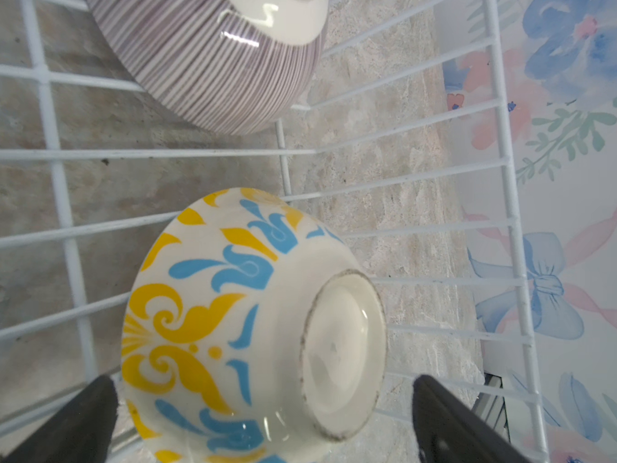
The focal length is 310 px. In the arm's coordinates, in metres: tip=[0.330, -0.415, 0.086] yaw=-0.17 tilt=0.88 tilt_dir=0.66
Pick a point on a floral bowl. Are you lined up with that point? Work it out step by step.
Floral bowl: pixel (213, 338)
Where the gripper would land if lowered vertically: (262, 394)
Error right in the image ≈ -0.012 m
Error up in the image ≈ 0.015 m
Image right, in the arm's axes = (cos(yaw), sin(yaw)) = (cos(-0.17), sin(-0.17)) = (0.986, -0.169)
Image up, in the arm's axes = (-sin(yaw), cos(yaw)) = (0.169, 0.986)
Move = error right × image right + error up × image up = -0.012 × (0.986, -0.169) + 0.015 × (0.169, 0.986) = (-0.009, 0.017) m
New position = tip + move = (0.330, -0.415) + (-0.009, 0.017) = (0.321, -0.398) m
Distance to move = √((-0.009)² + 0.017²) = 0.019 m
Lined up (within 0.02 m)? 0.019 < 0.02, so yes
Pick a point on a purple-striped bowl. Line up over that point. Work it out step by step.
Purple-striped bowl: pixel (204, 55)
Where the gripper would land if lowered vertically: (262, 394)
Error right in the image ≈ -0.018 m
Error up in the image ≈ 0.103 m
Image right, in the arm's axes = (cos(yaw), sin(yaw)) = (cos(-0.17), sin(-0.17)) = (0.986, -0.169)
Image up, in the arm's axes = (-sin(yaw), cos(yaw)) = (0.169, 0.986)
Move = error right × image right + error up × image up = -0.018 × (0.986, -0.169) + 0.103 × (0.169, 0.986) = (0.000, 0.105) m
New position = tip + move = (0.330, -0.415) + (0.000, 0.105) = (0.330, -0.310) m
Distance to move = √(0.000² + 0.105²) = 0.105 m
Lined up before the move (within 0.02 m)? 0.105 ≥ 0.02, so no
